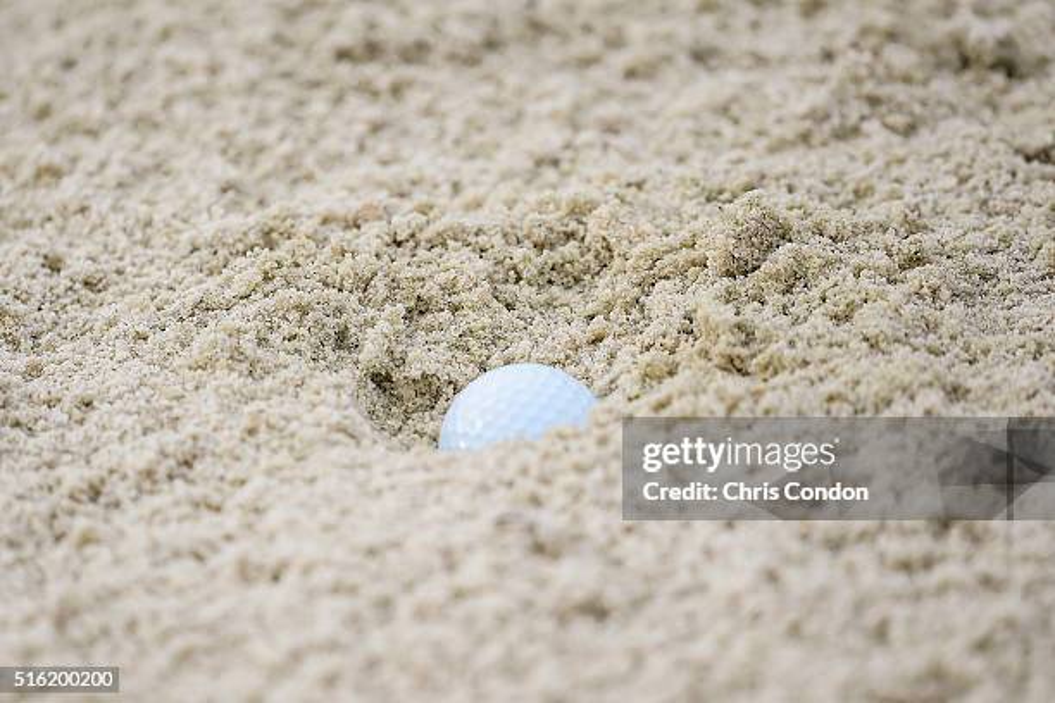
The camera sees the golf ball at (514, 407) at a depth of 15.2in.
